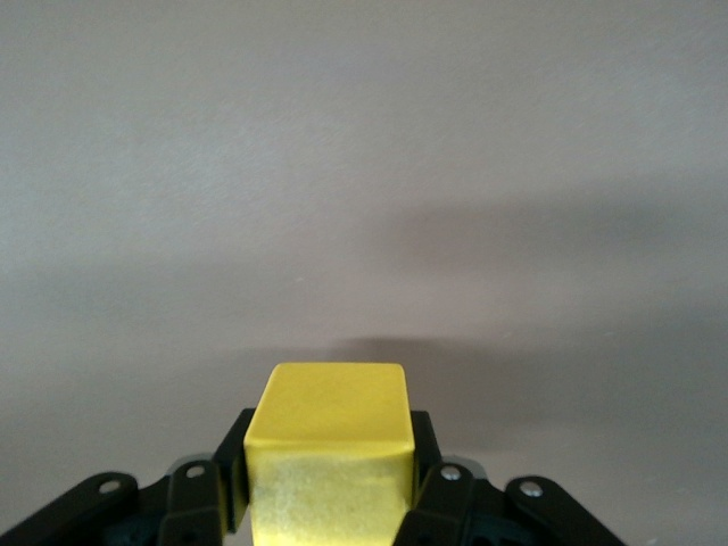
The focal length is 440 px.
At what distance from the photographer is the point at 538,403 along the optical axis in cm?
21.1

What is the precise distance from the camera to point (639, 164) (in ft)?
0.612

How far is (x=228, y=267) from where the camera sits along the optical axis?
0.706 feet

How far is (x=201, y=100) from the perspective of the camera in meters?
0.202

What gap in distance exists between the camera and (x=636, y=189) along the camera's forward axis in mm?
188

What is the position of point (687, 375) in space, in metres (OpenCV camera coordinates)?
(0.148, 0.047, 0.201)

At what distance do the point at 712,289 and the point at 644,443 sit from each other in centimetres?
7.8

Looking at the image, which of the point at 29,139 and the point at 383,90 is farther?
the point at 29,139

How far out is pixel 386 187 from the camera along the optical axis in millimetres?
200

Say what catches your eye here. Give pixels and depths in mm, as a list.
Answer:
- block [331,445]: 121 mm

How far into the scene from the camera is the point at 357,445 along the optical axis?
0.121 meters

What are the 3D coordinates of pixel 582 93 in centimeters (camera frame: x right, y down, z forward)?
(9.1, -7.6, 18.4)

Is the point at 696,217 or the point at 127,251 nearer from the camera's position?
the point at 696,217

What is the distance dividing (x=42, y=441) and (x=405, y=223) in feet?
0.780

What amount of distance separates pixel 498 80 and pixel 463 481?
158mm

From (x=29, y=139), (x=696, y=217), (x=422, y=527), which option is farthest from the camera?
(x=29, y=139)

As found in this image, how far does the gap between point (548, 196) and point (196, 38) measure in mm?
173

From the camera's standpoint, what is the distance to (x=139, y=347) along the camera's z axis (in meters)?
0.229
